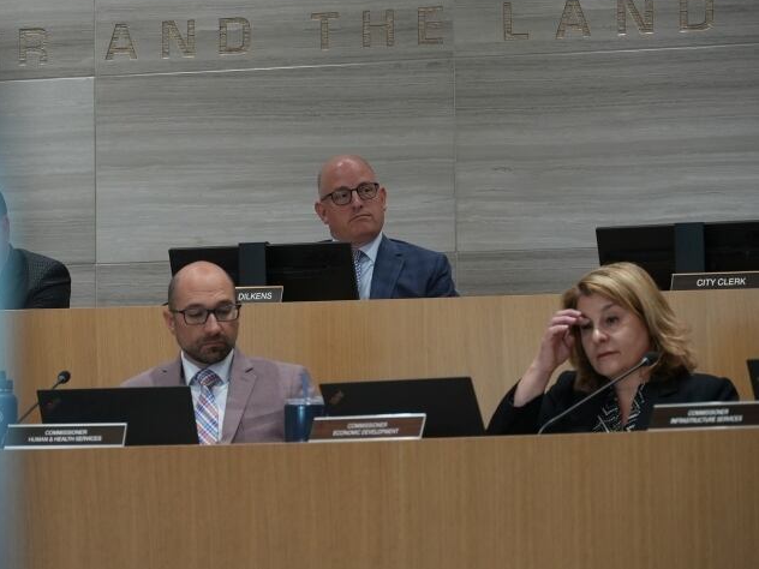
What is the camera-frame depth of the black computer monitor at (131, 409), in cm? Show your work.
Edge pixels: (41, 418), (195, 416)
Actual size across the line of sight ≈ 33.3 cm
Size in pixels = √((195 − 41)² + (418 − 416)²) = 154 px
Focal length ≈ 2480 px
Distance = focal length × actual size ÷ size in pixels = 2480 × 33.3 ÷ 154 = 536.3 cm
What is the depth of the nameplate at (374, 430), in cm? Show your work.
Edge pixels: (311, 429), (425, 426)
Actual size across the line of sight ≈ 22.4 cm
Size in pixels = √((425 − 311)² + (429 − 426)²) = 114 px
Distance = focal length × actual size ÷ size in pixels = 2480 × 22.4 ÷ 114 = 487.3 cm
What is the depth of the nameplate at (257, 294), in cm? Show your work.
Edge pixels: (236, 295), (283, 293)
Actual size across the line of sight ≈ 15.0 cm
Size in pixels = √((283 − 236)² + (295 − 293)²) = 47 px
Distance = focal length × actual size ÷ size in pixels = 2480 × 15.0 ÷ 47 = 791.5 cm
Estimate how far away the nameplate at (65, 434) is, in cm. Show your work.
Edge pixels: (5, 437), (126, 435)
Actual size across the line of sight ≈ 24.8 cm
Size in pixels = √((126 − 5)² + (437 − 435)²) = 121 px
Distance = focal length × actual size ÷ size in pixels = 2480 × 24.8 ÷ 121 = 508.3 cm
